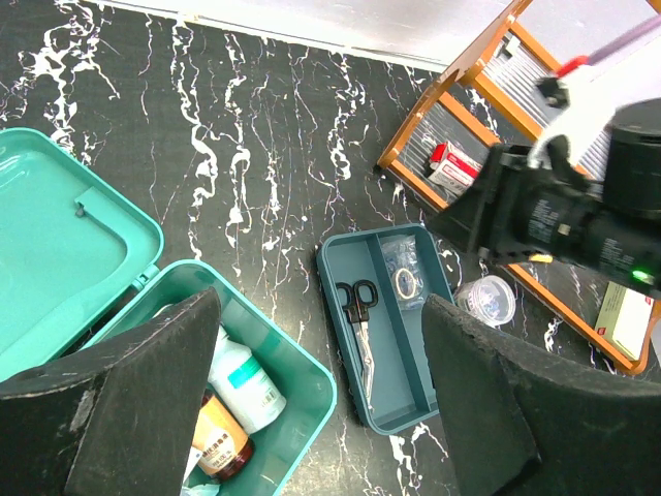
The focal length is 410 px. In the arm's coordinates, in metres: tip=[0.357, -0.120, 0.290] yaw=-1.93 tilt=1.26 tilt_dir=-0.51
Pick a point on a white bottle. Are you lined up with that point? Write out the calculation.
White bottle: at (238, 376)
Spot straight below the gripper: (201, 360)
Offset right in the image ≈ 0.025 m
Offset up in the image ≈ -0.016 m
Image right, in the arm's axes = (cos(yaw), sin(yaw)) = (cos(-1.93), sin(-1.93)) = (-0.352, -0.936)
Image up, in the arm's axes = (-sin(yaw), cos(yaw)) = (0.936, -0.352)
Move = offset right × image right + offset up × image up = 0.025 × (-0.352, -0.936) + (-0.016) × (0.936, -0.352) = (-0.024, -0.018) m
Target = tip + move = (0.357, -0.120) + (-0.024, -0.018) = (0.333, -0.138) m
Distance to move = √((-0.024)² + (-0.018)²) = 0.030 m
Lined up (within 0.02 m)? 0.030 ≥ 0.02, so no
